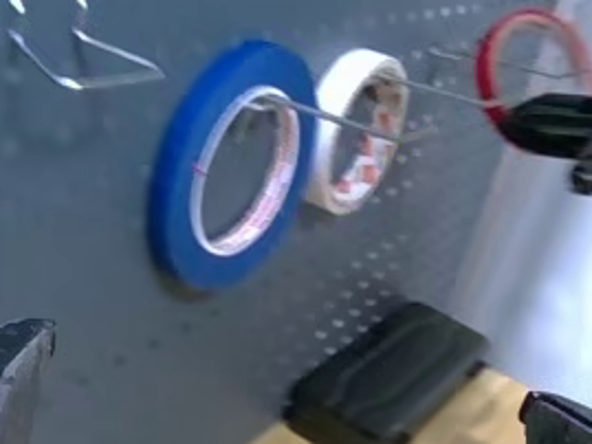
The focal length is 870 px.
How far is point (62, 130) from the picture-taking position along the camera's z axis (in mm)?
312

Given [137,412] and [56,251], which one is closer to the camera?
[56,251]

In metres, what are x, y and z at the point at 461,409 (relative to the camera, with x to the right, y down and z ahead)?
(0.126, 0.145, 0.665)

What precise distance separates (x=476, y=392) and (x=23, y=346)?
622 millimetres

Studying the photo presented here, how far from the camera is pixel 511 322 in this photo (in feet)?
3.516

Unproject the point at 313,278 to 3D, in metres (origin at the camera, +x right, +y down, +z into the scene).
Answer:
(0.010, 0.036, 0.544)

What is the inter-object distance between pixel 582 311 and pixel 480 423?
0.402m

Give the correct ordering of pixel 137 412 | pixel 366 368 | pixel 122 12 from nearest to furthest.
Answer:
pixel 122 12 < pixel 137 412 < pixel 366 368

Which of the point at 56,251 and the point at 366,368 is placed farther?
the point at 366,368

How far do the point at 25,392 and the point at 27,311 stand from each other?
0.225 metres

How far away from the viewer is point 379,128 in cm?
51.2

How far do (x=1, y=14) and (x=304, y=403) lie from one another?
38.1 centimetres

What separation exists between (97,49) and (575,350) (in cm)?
84.7

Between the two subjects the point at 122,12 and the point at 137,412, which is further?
the point at 137,412

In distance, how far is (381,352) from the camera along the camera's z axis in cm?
66.2

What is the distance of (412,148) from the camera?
0.615m

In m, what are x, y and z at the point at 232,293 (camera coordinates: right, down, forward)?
(-0.035, 0.038, 0.458)

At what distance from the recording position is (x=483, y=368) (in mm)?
708

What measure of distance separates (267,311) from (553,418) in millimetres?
391

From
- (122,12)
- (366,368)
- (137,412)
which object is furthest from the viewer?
(366,368)

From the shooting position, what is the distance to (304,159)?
1.443ft

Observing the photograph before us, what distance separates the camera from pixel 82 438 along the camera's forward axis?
0.384m

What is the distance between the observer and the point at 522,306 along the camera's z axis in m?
1.055
